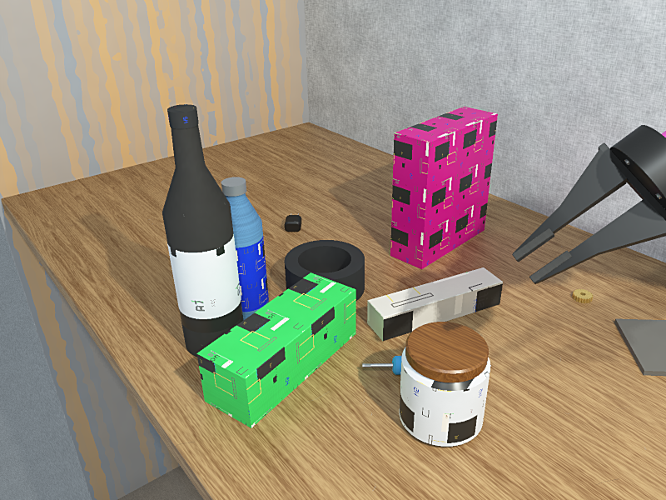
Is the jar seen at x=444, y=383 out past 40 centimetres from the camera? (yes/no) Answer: yes
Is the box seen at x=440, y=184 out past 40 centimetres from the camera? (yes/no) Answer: yes
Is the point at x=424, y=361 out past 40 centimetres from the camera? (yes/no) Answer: yes
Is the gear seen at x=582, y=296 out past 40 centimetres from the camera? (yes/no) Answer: yes
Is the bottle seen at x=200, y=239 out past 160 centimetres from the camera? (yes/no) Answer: no
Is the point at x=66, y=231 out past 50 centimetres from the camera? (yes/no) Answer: yes
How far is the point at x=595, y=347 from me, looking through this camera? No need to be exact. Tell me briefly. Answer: Maybe 74 centimetres.
